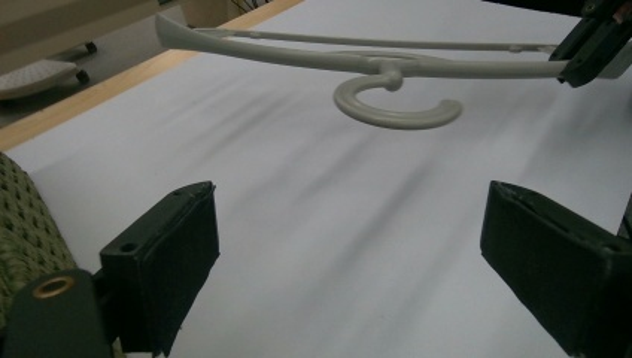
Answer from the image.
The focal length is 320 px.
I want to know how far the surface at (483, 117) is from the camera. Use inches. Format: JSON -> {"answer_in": 12.9}
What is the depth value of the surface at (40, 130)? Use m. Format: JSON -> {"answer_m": 0.394}
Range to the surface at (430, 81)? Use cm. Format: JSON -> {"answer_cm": 37.5}
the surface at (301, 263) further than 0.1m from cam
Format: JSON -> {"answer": true}
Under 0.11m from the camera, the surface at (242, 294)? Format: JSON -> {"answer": false}
